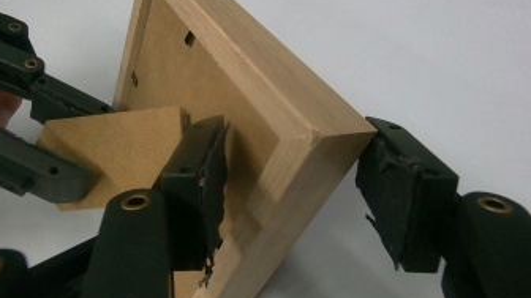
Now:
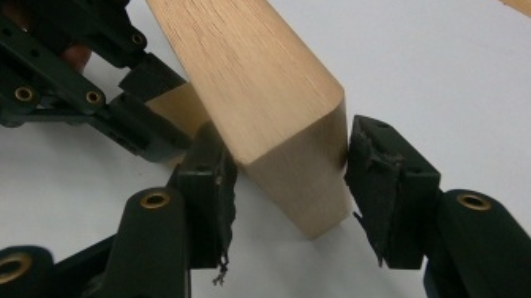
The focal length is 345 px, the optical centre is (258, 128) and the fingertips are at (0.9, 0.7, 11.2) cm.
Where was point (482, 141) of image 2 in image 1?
[496, 125]
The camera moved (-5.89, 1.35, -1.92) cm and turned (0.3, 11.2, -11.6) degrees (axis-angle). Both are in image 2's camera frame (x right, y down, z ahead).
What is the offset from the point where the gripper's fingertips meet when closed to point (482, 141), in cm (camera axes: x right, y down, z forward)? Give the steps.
Match in image 1: (496, 125)
Lens distortion: small
Corrected for the turn = (496, 125) rotated by (-0.3, -11.2, 11.6) degrees = (404, 164)
Disparity in x = 404 − 482 = -78 px
Pixels from centre = 404 − 258 = 146 px
Depth = (focal length × move right − pixels from centre × move ahead) / disparity = (345 × (-5.89) − 146 × (-1.92)) / (-78) = (-2032.05 − (-280.32)) / (-78) = -1751.73 / (-78) = 22.5 cm
Right of the camera ≈ 14.8 cm
Down from the camera ≈ 0.8 cm
Offset = (right, down, depth) − fingertips = (14.8, 0.8, 22.5) − (0.9, 0.7, 11.2) = (13.9, 0.1, 11.3) cm
Would closing now pinch that exact spot? no
